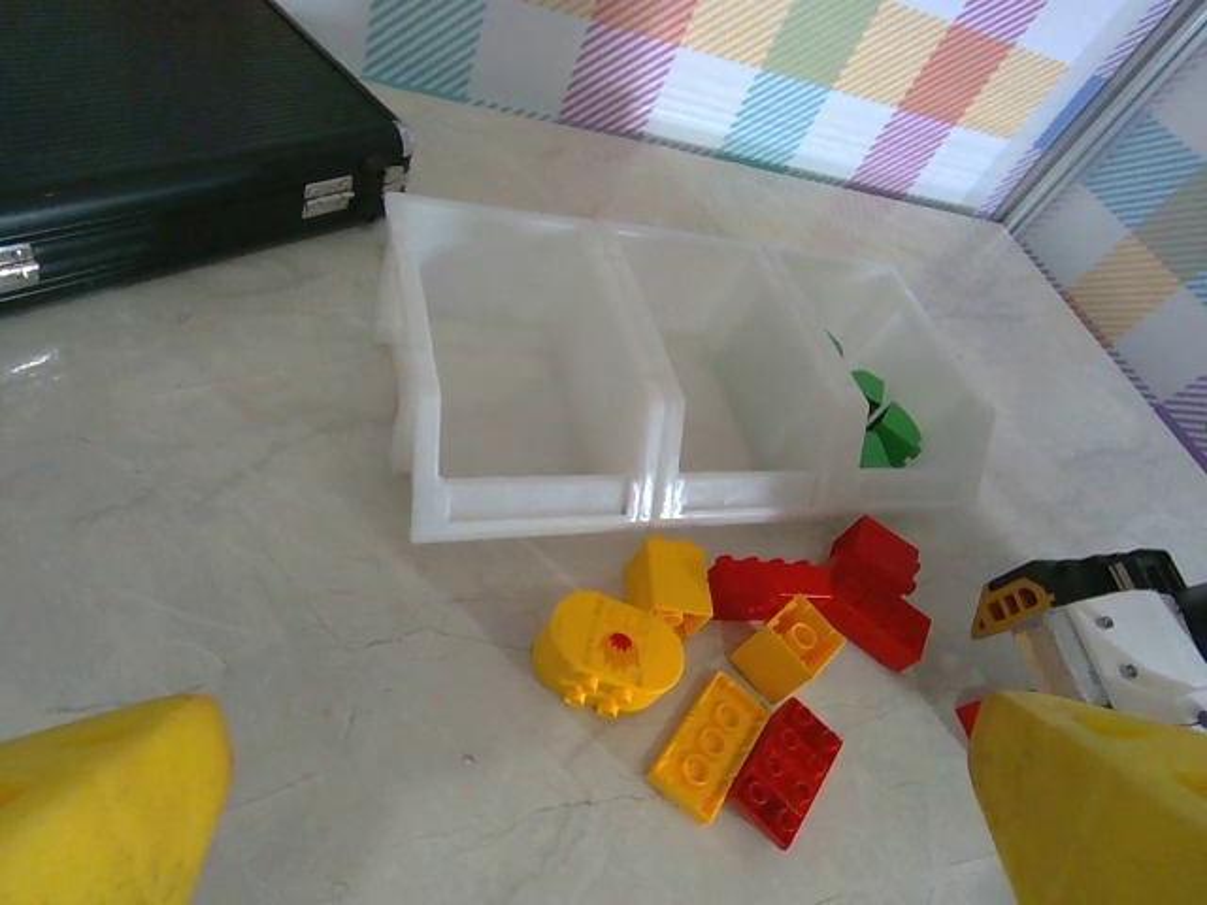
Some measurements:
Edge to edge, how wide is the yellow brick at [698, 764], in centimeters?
3cm
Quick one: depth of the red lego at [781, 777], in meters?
0.33m
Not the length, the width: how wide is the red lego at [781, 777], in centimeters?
3cm
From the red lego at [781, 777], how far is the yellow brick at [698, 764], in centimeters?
4cm
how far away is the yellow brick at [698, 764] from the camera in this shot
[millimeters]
329mm
